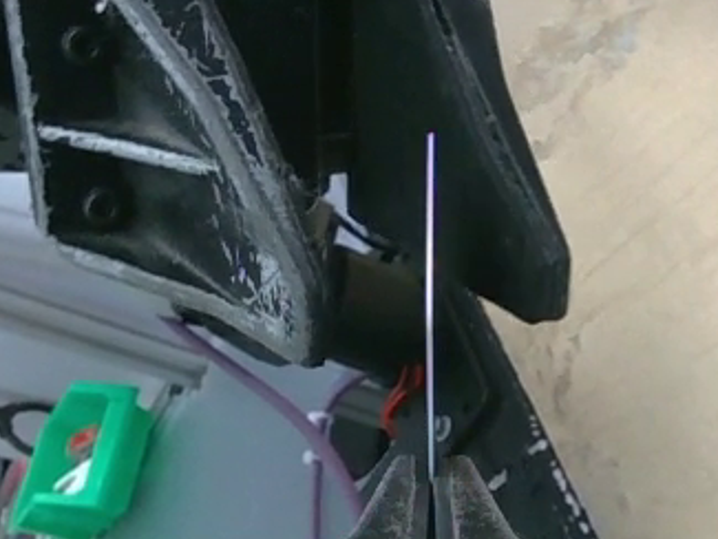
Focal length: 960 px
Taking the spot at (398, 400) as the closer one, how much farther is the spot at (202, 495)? 252 mm
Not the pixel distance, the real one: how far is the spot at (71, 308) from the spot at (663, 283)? 600 mm
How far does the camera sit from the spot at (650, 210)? 421 mm
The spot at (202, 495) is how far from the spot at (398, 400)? 313 mm
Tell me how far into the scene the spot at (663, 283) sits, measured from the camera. 396 mm
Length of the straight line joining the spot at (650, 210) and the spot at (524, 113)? 146 mm
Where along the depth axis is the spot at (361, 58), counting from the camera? 189 mm
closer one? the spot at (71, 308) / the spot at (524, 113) the spot at (524, 113)
